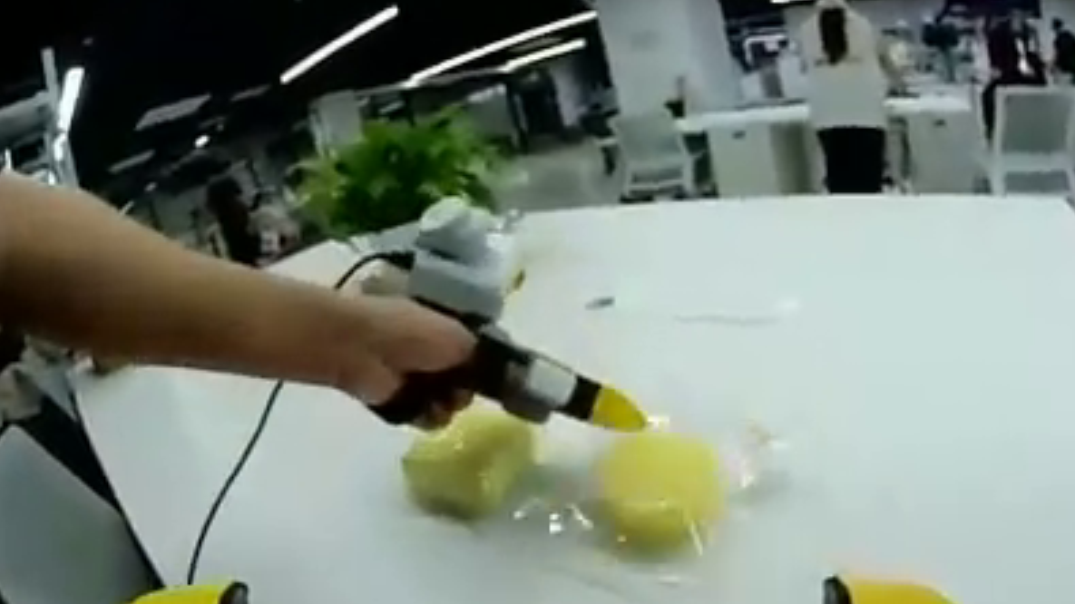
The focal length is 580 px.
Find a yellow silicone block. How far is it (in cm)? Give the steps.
Location: (665, 488)
Endpoints: (598, 494), (723, 484)
Span in pixels = sqrt((723 - 598)**2 + (494 - 484)**2) = 125 px
True span ~ 7.6 cm
Depth = focal length * true span / span in pixels = 580 * 7.6 / 125 = 35.3 cm
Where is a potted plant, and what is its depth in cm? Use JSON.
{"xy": [374, 183], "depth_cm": 94.5}
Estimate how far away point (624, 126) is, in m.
3.490
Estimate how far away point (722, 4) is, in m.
4.964
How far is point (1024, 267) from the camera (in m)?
0.516
